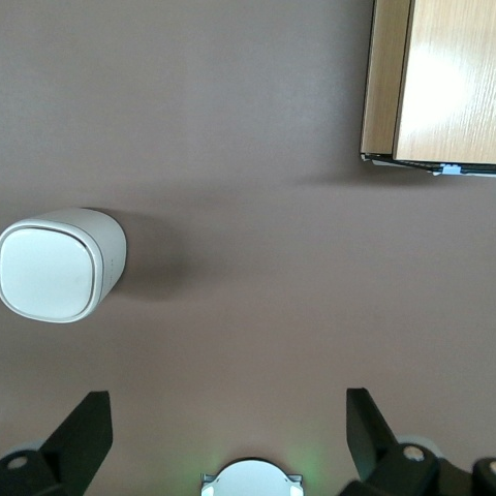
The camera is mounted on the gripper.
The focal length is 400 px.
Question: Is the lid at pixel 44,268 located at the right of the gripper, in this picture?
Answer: No

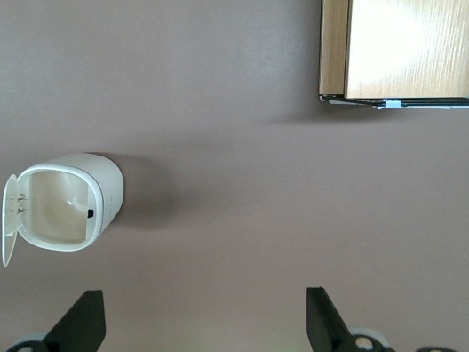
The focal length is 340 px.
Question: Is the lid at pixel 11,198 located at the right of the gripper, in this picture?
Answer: No

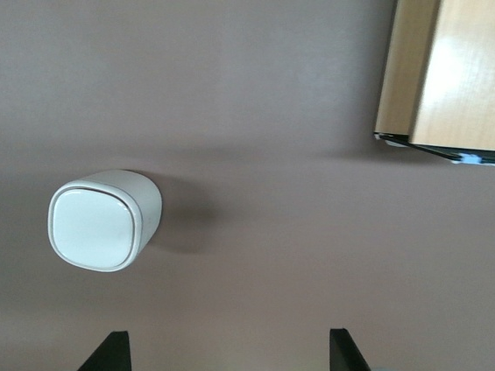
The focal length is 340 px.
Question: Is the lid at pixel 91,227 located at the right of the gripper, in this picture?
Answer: No

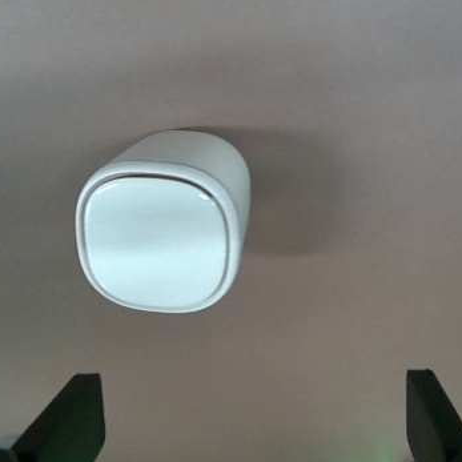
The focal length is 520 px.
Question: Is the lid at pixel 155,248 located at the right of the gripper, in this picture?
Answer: No

